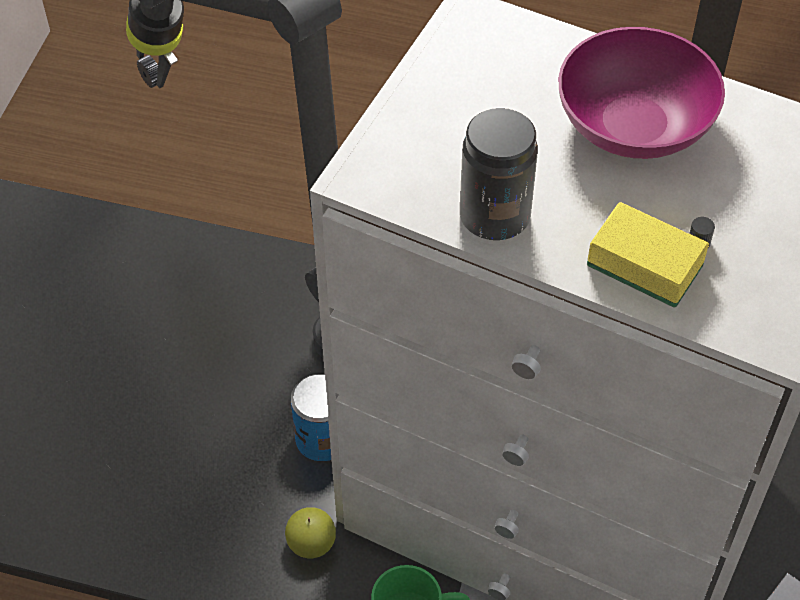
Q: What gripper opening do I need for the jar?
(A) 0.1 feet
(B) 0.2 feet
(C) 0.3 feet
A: (B) 0.2 feet
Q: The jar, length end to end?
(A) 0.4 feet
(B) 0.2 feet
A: (A) 0.4 feet
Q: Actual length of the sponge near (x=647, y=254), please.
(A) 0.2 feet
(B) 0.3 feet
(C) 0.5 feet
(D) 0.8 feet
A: (B) 0.3 feet
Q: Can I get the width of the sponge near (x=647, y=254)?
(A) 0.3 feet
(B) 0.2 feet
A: (B) 0.2 feet
